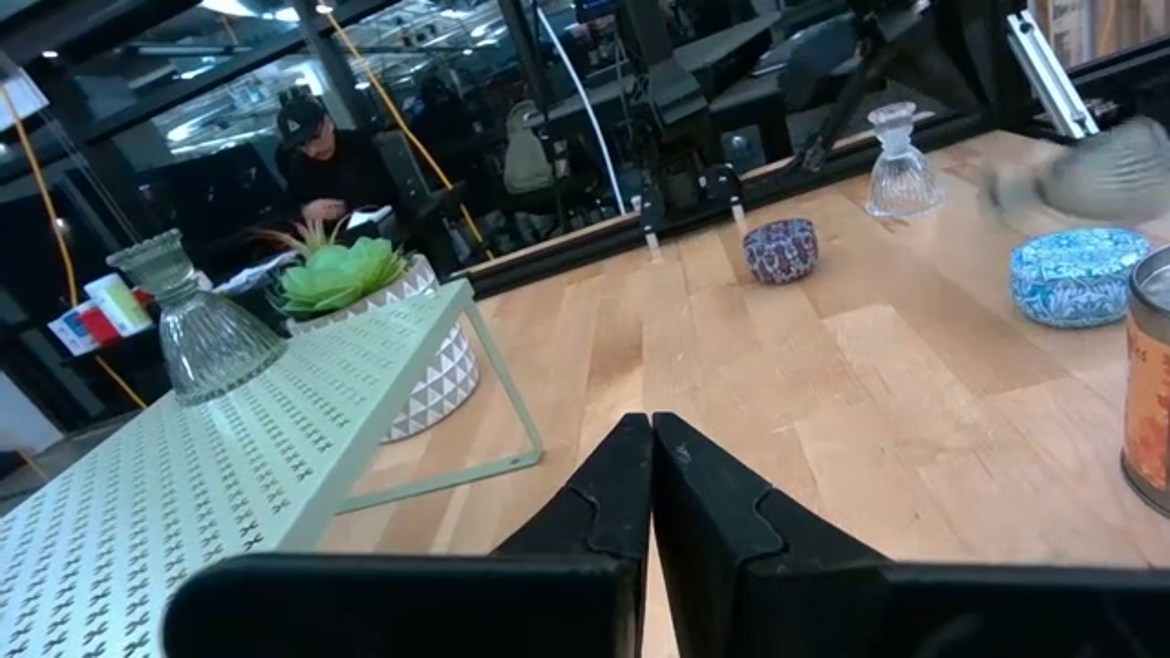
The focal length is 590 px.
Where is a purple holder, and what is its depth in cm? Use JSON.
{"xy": [781, 253], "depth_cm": 50.8}
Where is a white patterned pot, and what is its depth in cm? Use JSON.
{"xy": [445, 386], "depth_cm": 53.0}
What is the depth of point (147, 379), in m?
2.878
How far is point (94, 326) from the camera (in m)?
2.580
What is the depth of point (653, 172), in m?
0.722
